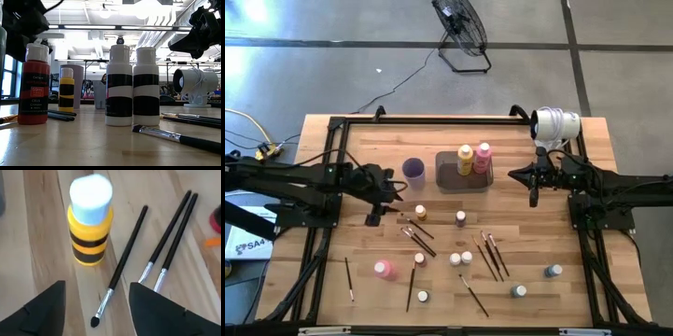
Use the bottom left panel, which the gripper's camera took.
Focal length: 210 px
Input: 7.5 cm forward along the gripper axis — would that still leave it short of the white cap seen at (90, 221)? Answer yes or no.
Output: No
